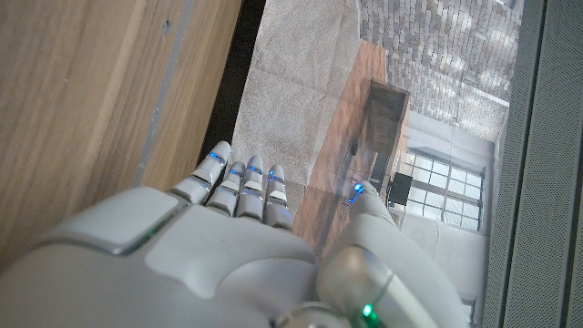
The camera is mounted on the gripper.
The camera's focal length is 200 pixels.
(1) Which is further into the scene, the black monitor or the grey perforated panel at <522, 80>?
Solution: Farther: the grey perforated panel
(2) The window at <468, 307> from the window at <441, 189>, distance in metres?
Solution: It's about 0.32 metres.
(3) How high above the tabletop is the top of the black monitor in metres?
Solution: Its top is 0.54 metres up.
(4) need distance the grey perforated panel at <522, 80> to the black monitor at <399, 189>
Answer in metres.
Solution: Looks like 0.54 metres.
